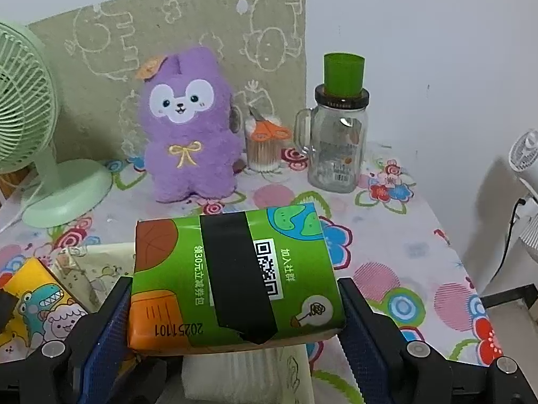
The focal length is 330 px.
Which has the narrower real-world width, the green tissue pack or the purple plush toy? The green tissue pack.
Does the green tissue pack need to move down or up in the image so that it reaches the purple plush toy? Up.
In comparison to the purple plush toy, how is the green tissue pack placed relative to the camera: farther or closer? Closer.
